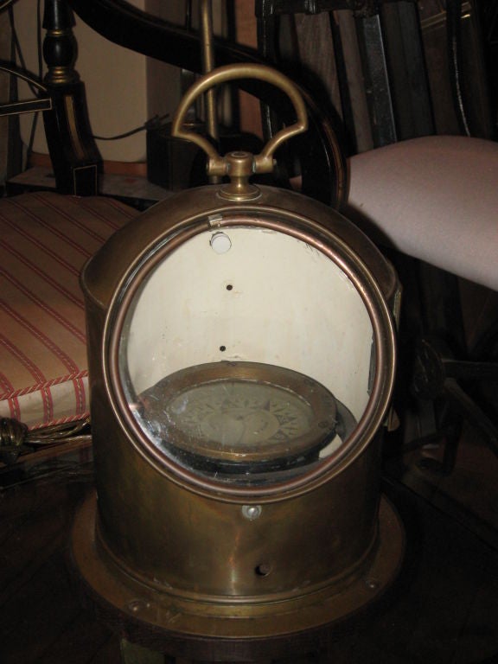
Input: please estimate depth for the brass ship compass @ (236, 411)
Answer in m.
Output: About 0.853 m
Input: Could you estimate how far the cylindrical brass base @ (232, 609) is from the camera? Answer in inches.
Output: About 30.8 in
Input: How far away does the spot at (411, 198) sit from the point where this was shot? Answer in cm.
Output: About 105.5 cm
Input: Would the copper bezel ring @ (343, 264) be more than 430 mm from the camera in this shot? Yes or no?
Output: Yes
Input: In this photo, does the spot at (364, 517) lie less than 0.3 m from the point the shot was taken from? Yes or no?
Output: No
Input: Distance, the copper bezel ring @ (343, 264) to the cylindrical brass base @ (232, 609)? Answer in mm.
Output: About 221 mm
